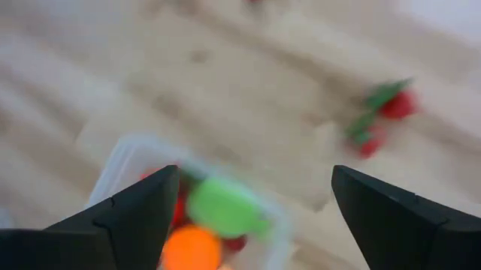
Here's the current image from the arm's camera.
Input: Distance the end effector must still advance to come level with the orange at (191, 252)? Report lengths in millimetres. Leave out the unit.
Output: 63
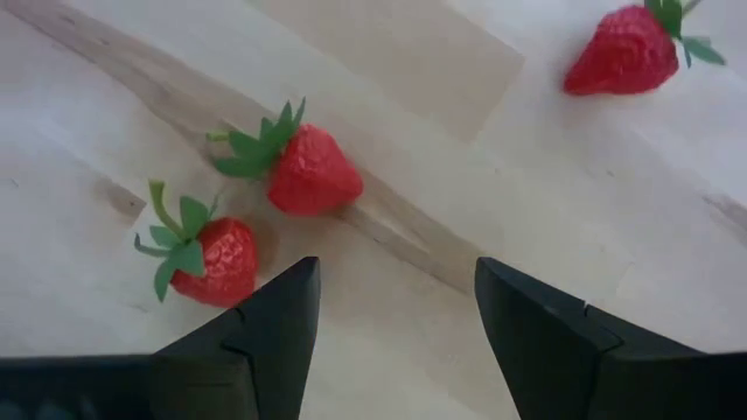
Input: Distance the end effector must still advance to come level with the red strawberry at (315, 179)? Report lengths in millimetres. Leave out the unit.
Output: 25
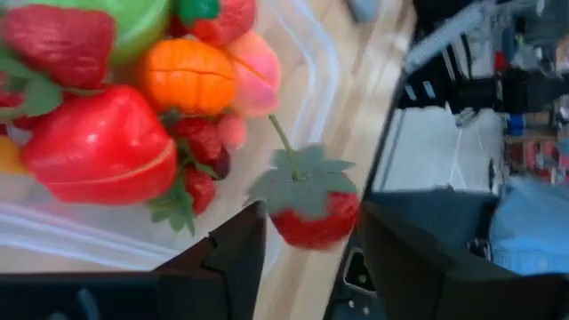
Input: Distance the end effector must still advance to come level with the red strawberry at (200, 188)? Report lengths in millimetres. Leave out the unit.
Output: 57
